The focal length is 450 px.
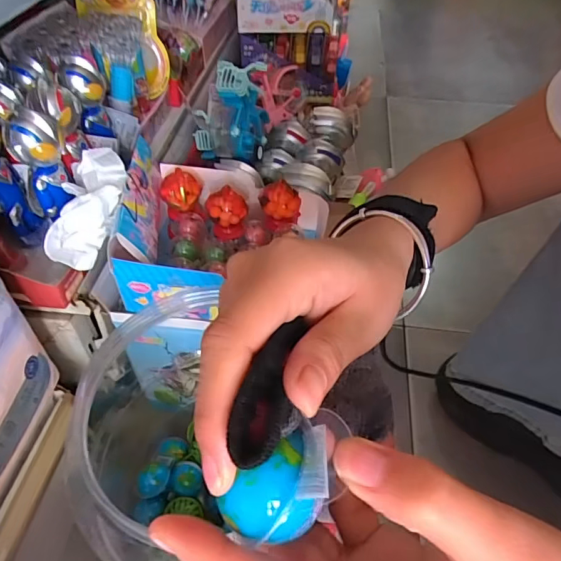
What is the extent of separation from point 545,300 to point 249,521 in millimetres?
318

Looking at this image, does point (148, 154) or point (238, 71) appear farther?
point (238, 71)

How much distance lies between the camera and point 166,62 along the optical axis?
0.637 m

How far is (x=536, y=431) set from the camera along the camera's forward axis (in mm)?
473

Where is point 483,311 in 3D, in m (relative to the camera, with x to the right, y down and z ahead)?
(0.305, 0.047, 0.674)

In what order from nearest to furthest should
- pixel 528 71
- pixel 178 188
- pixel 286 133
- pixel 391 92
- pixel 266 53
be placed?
1. pixel 178 188
2. pixel 286 133
3. pixel 266 53
4. pixel 391 92
5. pixel 528 71

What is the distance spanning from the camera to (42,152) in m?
0.388

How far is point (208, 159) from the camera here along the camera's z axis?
649 millimetres

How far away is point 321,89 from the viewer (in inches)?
32.70

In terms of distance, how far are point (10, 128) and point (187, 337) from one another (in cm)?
24.1

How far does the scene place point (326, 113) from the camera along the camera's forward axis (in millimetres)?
718

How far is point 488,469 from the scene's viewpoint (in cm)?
54.8

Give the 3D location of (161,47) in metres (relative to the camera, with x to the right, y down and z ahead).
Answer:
(-0.168, -0.327, 0.629)

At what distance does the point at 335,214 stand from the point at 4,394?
0.401m

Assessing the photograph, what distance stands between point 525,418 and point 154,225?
43.1 centimetres

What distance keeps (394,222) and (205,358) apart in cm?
14.1

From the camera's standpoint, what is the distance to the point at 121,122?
20.86 inches

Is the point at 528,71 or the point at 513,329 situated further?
the point at 528,71

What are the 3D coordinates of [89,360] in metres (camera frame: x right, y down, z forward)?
(-0.208, 0.087, 0.486)

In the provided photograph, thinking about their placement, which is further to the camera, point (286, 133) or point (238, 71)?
point (286, 133)

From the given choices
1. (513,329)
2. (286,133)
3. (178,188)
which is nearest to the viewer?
(513,329)

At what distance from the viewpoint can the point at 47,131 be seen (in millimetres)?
382

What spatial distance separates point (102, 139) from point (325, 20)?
0.484 metres
